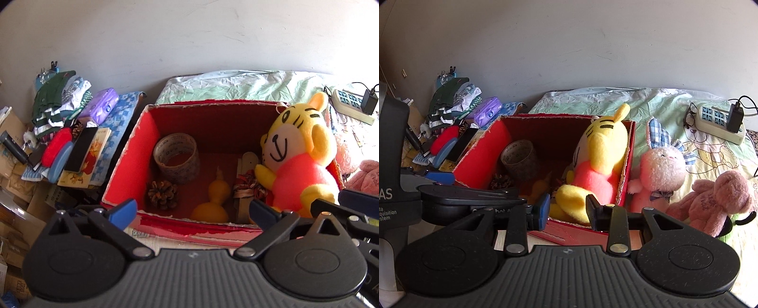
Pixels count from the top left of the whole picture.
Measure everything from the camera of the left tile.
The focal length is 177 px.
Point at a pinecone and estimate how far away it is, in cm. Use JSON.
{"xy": [163, 194], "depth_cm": 29.3}
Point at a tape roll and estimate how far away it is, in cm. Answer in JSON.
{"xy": [176, 158], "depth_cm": 38.5}
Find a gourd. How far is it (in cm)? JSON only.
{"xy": [213, 201], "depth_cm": 27.8}
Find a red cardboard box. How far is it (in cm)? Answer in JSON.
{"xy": [128, 163], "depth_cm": 25.3}
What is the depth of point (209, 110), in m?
0.287
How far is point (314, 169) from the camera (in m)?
0.168
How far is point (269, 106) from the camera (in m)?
0.256
